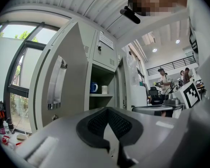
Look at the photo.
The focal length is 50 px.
How far would I have to move to get from pixel (117, 35) to pixel (147, 61) in a straight line (centimetres)? Roughly is fine.
About 589 centimeters.
Can you tell if the blue mug @ (94, 87) is more than 70 centimeters away from the camera? (yes/no)
No
Camera-to-pixel (124, 31) range (centimetres)? Roughly is fine.
121 centimeters from the camera.
Which is closest to the camera between pixel (138, 43) and pixel (117, 35)?
Pixel (117, 35).
whats closer to the camera pixel (135, 54) or pixel (138, 98)
It's pixel (138, 98).
Pixel (135, 54) and the blue mug @ (94, 87): distance (centimetres)? Roughly is fine.
Roughly 571 centimeters.
